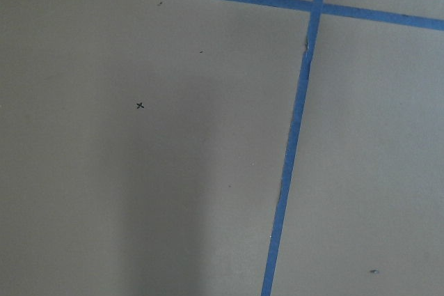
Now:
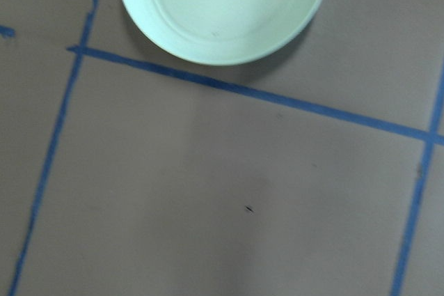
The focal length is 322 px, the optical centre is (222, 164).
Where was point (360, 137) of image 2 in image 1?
[245, 15]
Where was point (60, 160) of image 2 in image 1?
out of view
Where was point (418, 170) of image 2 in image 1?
[305, 44]
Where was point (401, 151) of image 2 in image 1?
[288, 25]
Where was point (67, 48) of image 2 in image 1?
out of view
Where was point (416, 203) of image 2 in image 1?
[305, 78]
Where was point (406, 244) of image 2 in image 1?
[297, 121]
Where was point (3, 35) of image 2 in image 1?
out of view
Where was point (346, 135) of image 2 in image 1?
[230, 14]
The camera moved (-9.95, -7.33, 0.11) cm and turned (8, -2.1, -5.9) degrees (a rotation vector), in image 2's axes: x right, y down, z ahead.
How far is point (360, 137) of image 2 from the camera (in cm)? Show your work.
Same point in image 1: (245, 15)
Lens distortion: small
Without the rotation = (245, 15) rotated by (-8, 2.1, 5.9) degrees = (268, 70)
Shift in x = 268 - 360 = -92 px
Pixels from centre = 268 - 222 = 46 px
Depth = (focal length * move right - pixels from centre * move ahead) / shift = (322 * (-9.95) - 46 * 0.11) / (-92) = (-3203.9 - 5.06) / (-92) = -3208.96 / (-92) = 34.9 cm
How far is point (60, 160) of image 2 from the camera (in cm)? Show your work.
Same point in image 1: out of view, so can't triangulate
Depth ~ 37.7 cm
